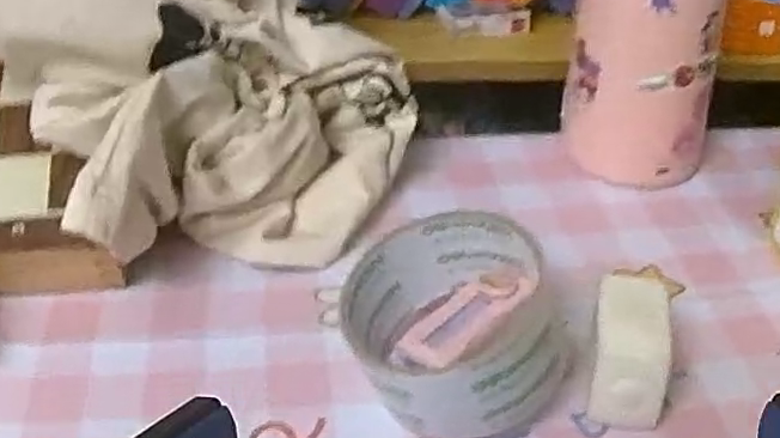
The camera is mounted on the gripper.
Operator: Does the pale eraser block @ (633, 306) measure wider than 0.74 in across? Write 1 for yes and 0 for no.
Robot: 1
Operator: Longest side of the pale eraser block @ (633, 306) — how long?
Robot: 2.6 in.
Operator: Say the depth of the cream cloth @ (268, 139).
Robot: 16.6 in.
